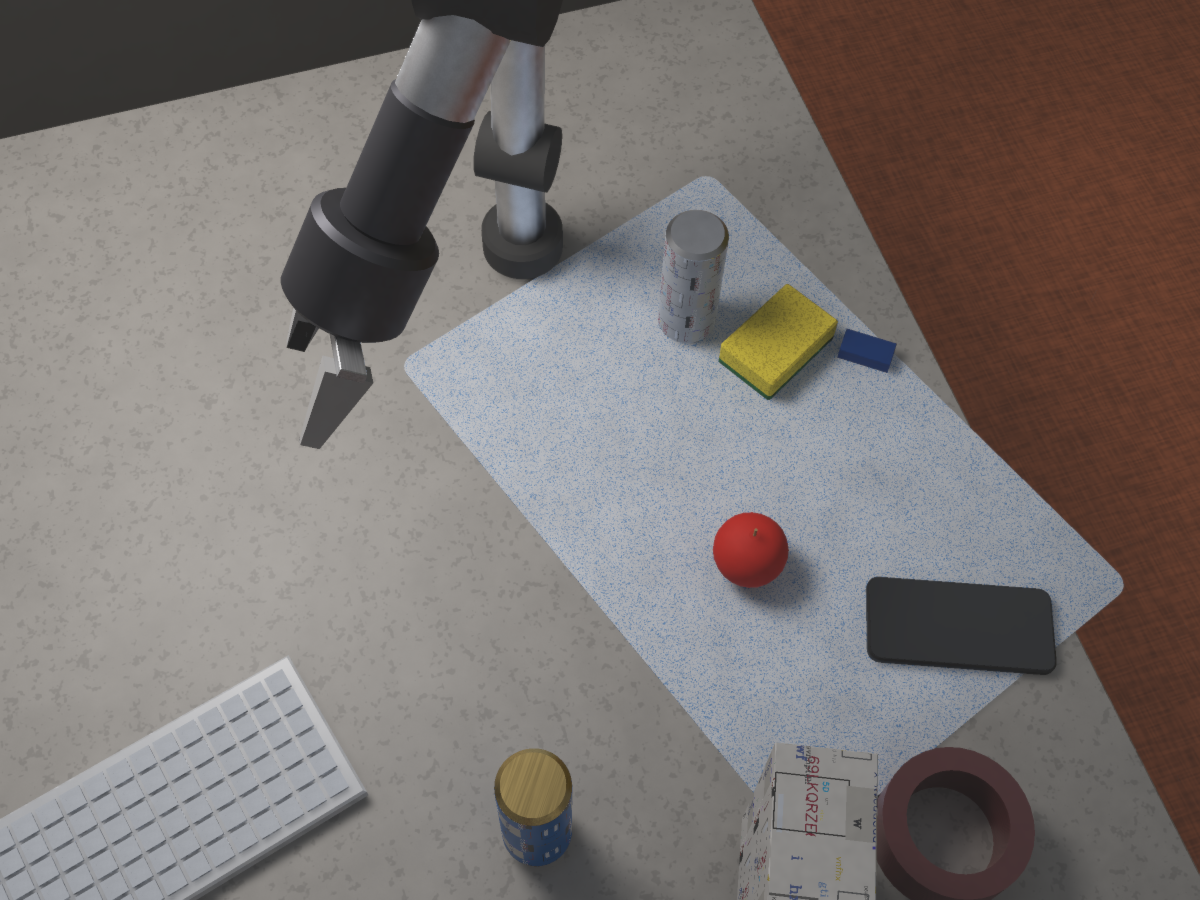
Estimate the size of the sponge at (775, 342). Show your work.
Physical span ≈ 9.8 cm
Opposite edges: (739, 378), (815, 304)
Span in pixels = sqrt((815 - 739)^2 + (378 - 304)^2) = 106 px
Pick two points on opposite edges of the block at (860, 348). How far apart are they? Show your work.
Physical span ≈ 4.5 cm
Opposite edges: (842, 343), (891, 358)
Span in pixels = sqrt((891 - 842)^2 + (358 - 343)^2) = 51 px
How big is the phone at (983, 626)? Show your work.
Physical span ≈ 15.2 cm
Opposite edges: (866, 618), (1053, 632)
Span in pixels = sqrt((1053 - 866)^2 + (632 - 618)^2) = 188 px
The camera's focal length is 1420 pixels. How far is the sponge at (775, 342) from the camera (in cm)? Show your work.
Depth = focal length * physical span / span in pixels = 1420 * 9.8 / 106 = 131.3 cm
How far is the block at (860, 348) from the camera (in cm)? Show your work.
Depth = focal length * physical span / span in pixels = 1420 * 4.5 / 51 = 125.3 cm
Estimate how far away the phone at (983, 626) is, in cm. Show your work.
Depth = focal length * physical span / span in pixels = 1420 * 15.2 / 188 = 114.8 cm
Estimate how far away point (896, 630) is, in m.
1.150
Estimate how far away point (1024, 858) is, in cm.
102.5
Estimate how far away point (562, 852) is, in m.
1.058
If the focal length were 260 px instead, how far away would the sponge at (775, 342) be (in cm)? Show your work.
Depth = focal length * physical span / span in pixels = 260 * 9.8 / 106 = 24.0 cm
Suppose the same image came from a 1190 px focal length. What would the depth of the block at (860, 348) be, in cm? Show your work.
Depth = focal length * physical span / span in pixels = 1190 * 4.5 / 51 = 105.0 cm
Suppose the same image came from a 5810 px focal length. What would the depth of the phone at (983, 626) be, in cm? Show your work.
Depth = focal length * physical span / span in pixels = 5810 * 15.2 / 188 = 469.7 cm
